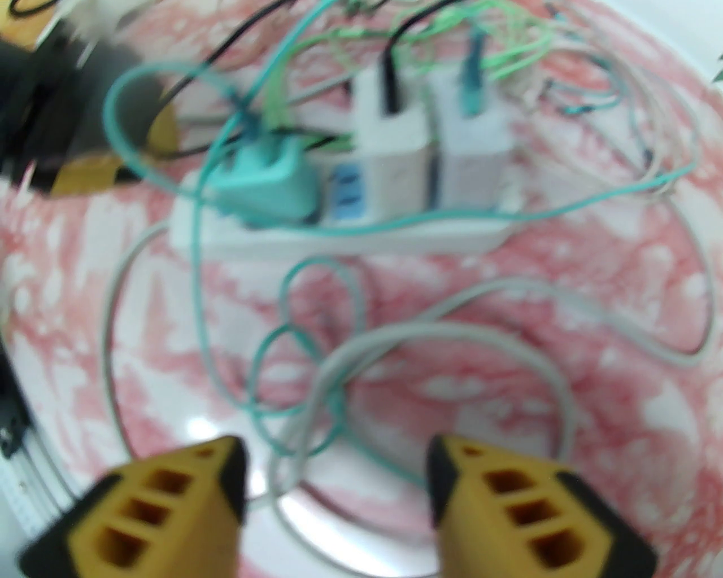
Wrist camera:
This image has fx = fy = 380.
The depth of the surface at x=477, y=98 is 12.1 cm.
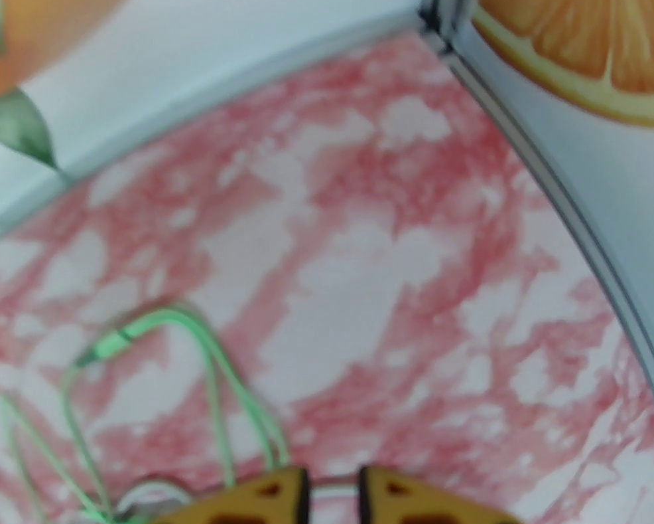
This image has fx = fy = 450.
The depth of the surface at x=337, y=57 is 30.2 cm.
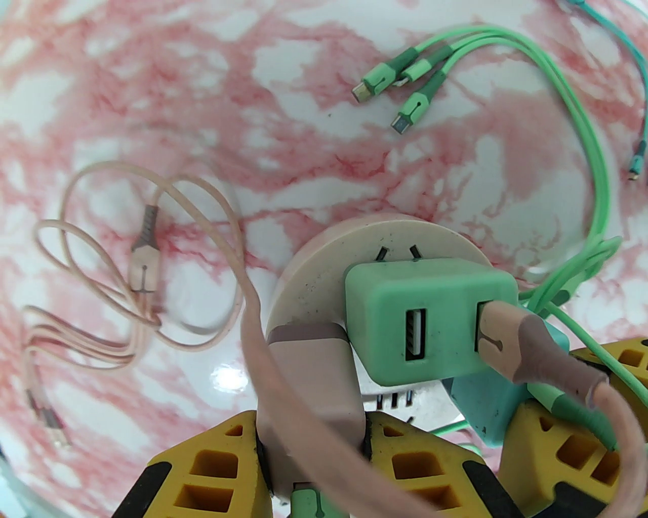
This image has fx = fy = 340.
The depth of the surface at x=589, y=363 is 7.6 cm.
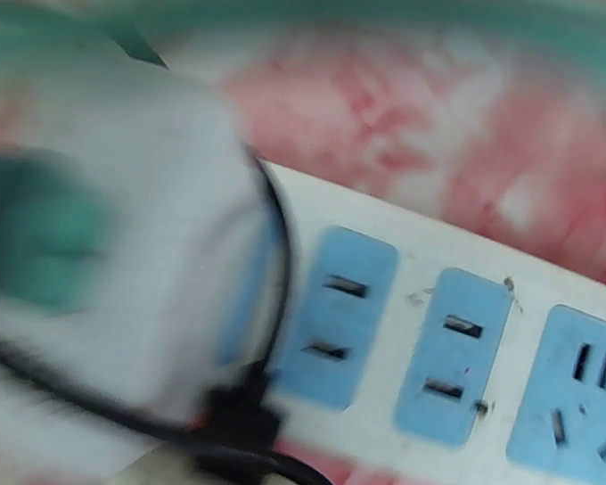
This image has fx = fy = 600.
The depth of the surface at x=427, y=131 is 15.2 cm.
